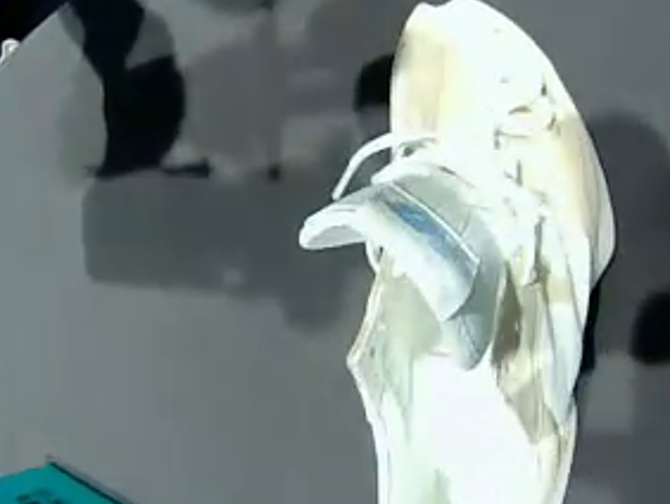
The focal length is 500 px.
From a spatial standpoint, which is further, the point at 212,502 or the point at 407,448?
the point at 212,502

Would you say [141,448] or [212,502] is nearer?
[212,502]

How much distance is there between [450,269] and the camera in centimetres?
13.0

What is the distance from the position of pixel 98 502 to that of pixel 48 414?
164mm

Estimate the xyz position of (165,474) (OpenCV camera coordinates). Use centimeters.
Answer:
(-15.9, 21.3, 42.9)

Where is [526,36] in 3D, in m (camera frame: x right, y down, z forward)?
(0.099, -0.107, 0.220)

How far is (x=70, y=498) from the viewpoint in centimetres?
47.4

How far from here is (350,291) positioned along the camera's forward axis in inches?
12.71

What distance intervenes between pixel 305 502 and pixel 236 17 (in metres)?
0.376

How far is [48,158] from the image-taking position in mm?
532

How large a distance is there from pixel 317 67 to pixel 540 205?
0.189 m

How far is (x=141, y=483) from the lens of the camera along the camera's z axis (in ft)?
1.483

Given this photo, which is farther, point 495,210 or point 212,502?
point 212,502

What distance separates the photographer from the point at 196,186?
0.396 m

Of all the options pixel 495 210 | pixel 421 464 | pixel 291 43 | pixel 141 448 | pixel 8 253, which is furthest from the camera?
pixel 8 253

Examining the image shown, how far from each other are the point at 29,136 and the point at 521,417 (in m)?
0.640

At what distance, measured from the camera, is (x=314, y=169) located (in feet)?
1.098

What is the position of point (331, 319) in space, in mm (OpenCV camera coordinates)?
(-2, 44, 331)

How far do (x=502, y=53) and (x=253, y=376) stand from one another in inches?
11.09

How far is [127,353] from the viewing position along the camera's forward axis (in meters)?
0.456

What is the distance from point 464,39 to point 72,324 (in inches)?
19.63

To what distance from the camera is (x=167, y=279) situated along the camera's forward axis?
418mm

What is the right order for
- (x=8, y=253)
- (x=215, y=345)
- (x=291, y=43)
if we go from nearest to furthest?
(x=291, y=43) < (x=215, y=345) < (x=8, y=253)
